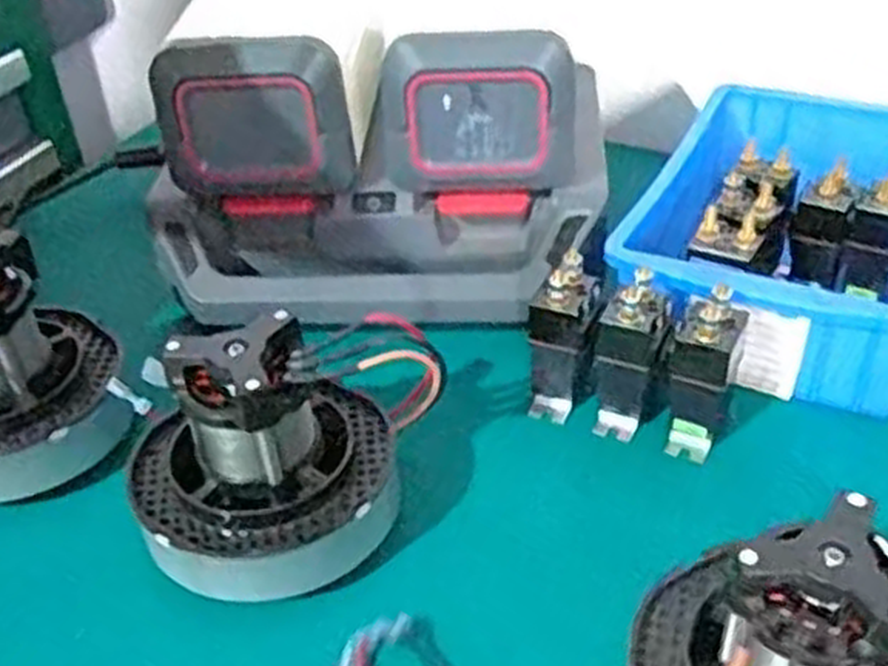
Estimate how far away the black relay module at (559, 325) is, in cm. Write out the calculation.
Endpoints: (574, 248), (544, 419)
Real span ≈ 9.5 cm
Span in pixels = √((574 − 544)² + (419 − 248)²) = 174 px
Focal length ≈ 1000 px
Distance from the camera = focal length × real span ÷ span in pixels = 1000 × 9.5 ÷ 174 = 54.6 cm
